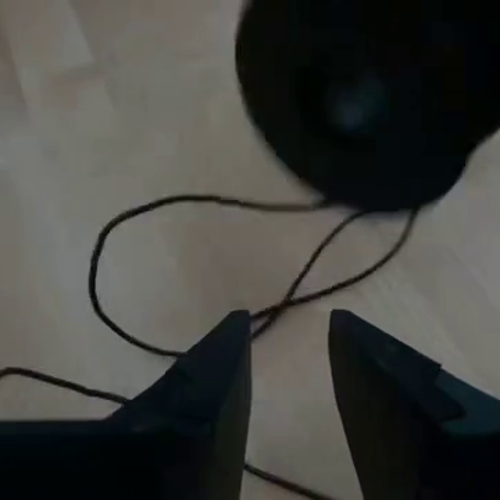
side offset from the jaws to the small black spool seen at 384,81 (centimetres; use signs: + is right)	2.0
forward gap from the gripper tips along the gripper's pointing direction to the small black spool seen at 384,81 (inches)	0.4
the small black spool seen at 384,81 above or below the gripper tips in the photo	above
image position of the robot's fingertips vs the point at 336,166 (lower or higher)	lower
